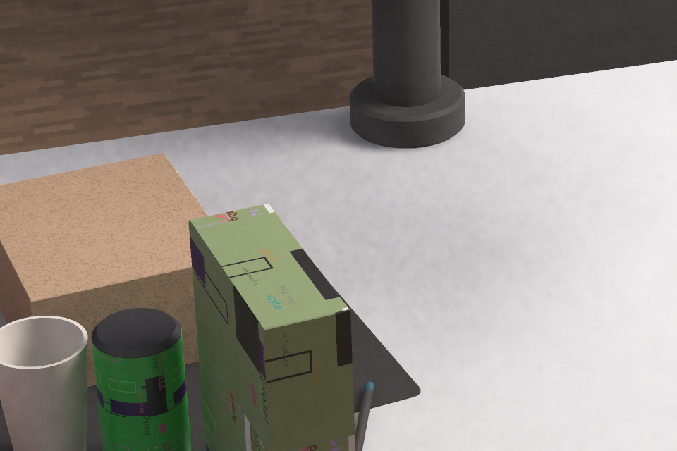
[request] Guess how far the point at (111, 353) is from the lens.
[reply] Around 5.0 ft.
[request] The point at (427, 61) is less than 2.8 ft from camera, true? (yes/no)
[reply] No.
[request] In this photo, does the point at (379, 3) lie less than 4 ft from the point the shot was taken from? (yes/no)
[reply] No.
[request] i need the depth for the point at (41, 168)
[reply] Around 6.7 ft.
[request] Guess how far the point at (3, 177) is from the lens.
[reply] Around 6.6 ft.
